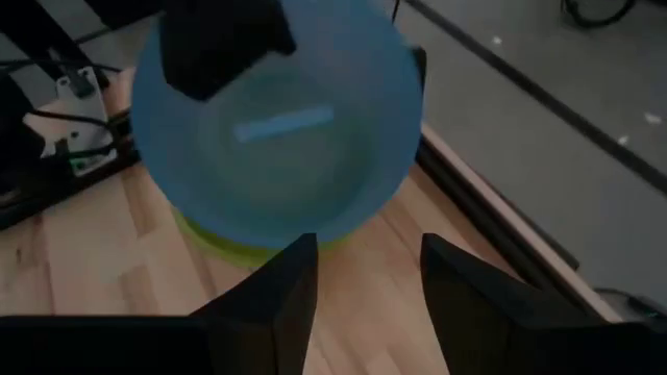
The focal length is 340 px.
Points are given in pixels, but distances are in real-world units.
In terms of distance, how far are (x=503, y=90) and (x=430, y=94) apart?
1.107 ft

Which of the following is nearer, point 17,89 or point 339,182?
point 339,182

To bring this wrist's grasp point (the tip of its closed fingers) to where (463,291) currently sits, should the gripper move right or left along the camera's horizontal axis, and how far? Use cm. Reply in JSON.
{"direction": "right", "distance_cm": 1.8}

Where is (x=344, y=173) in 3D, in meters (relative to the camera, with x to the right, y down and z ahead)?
(0.008, -0.013, 0.280)

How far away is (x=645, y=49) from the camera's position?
1.601 m

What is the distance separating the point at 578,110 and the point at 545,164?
34.4cm

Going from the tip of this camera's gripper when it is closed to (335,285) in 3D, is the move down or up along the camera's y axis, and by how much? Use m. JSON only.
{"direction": "down", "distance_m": 0.071}

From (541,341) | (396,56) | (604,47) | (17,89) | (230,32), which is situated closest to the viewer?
(541,341)

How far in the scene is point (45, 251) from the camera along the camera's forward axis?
14.55 inches

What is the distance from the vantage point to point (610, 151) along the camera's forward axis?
135.3 centimetres

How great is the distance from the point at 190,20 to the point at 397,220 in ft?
0.823

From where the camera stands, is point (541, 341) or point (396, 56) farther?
point (396, 56)

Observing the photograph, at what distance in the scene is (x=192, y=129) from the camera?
26.4 cm

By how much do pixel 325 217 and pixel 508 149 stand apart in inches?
54.15

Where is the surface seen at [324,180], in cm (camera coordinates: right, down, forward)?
(-0.9, -0.7, 28.2)

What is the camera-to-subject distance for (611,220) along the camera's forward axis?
3.979 feet

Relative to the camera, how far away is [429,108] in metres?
1.572

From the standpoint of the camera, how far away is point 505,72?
1634mm

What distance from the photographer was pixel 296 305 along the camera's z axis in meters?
0.076

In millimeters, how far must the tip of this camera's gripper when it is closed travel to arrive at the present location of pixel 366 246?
224

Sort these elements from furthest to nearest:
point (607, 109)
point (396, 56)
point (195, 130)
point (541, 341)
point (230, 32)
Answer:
point (607, 109)
point (195, 130)
point (396, 56)
point (230, 32)
point (541, 341)

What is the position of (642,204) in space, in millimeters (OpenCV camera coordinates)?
(1130, 57, 1228)

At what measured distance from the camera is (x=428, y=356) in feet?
0.906

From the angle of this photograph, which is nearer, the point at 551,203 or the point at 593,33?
the point at 551,203

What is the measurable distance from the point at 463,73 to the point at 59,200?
169.6 cm

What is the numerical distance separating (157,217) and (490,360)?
384 mm

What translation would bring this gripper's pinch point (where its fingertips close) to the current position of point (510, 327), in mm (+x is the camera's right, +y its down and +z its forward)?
(21, 6, -49)
